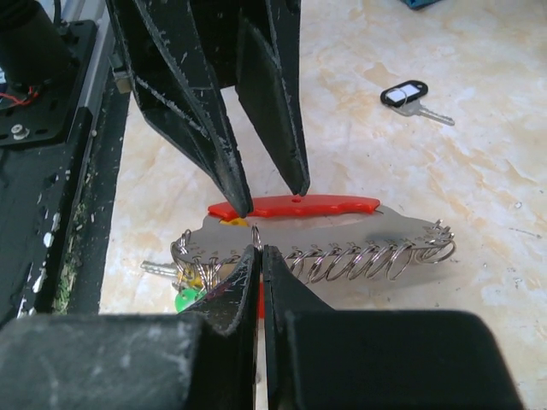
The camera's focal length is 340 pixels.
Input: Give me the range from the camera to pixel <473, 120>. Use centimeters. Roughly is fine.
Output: around 28 cm
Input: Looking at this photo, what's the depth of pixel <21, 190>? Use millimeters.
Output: around 268 mm
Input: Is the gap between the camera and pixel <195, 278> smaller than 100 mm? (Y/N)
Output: N
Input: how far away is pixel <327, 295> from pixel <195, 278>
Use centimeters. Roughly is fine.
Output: around 9 cm
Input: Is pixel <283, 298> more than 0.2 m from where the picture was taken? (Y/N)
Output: N
